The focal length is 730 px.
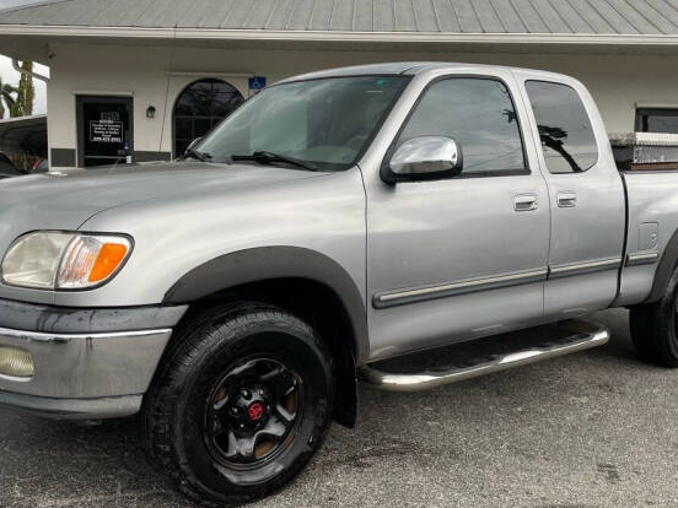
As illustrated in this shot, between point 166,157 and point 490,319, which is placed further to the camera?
point 166,157

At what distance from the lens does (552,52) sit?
1261 centimetres

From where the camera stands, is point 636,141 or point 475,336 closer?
point 475,336

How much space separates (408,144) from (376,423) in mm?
1541

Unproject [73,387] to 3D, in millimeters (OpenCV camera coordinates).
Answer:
(-919, 461, 2506)

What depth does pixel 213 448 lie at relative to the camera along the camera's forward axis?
9.21 ft

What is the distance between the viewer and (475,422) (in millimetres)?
3879

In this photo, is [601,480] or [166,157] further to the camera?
[166,157]

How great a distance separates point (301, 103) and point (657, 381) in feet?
9.52

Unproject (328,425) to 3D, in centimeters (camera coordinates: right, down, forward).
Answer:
(-5, 75, 315)

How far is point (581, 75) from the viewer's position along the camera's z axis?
1294 centimetres

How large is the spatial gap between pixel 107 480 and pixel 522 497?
5.80 feet

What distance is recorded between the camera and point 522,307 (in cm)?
378

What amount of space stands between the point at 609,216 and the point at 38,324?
10.2ft

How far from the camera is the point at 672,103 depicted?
13.0 metres

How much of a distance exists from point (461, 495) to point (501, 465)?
389mm

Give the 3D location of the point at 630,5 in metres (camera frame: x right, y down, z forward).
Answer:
(5.31, -4.52, 13.31)

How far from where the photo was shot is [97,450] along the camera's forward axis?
3.40 meters

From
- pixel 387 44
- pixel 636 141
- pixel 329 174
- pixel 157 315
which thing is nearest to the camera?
pixel 157 315

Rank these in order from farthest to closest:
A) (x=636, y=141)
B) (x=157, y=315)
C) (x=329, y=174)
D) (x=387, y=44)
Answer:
1. (x=387, y=44)
2. (x=636, y=141)
3. (x=329, y=174)
4. (x=157, y=315)

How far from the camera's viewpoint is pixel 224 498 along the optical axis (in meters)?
2.84

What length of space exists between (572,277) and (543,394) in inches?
31.8

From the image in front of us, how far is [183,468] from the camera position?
8.86 feet
